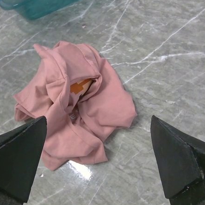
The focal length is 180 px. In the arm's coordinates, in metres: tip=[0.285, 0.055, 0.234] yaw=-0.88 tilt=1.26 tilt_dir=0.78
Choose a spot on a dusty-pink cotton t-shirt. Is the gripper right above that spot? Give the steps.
Dusty-pink cotton t-shirt: at (105, 104)
Going straight down, the gripper lands at: (132, 149)
Error right in the picture ~ -0.043 m
Error up in the picture ~ 0.081 m
Picture right, in the arm's axes = (cos(yaw), sin(yaw)) = (cos(-0.88), sin(-0.88)) = (0.637, -0.771)
Picture up, in the arm's axes = (-sin(yaw), cos(yaw)) = (0.771, 0.637)
Move = error right * picture right + error up * picture up = -0.043 * (0.637, -0.771) + 0.081 * (0.771, 0.637) = (0.035, 0.085) m
Target = tip + move = (0.285, 0.055) + (0.035, 0.085) = (0.320, 0.140) m
Length of the move = sqrt(0.035**2 + 0.085**2) = 0.092 m
Lined up (within 0.02 m)? 0.092 >= 0.02, so no
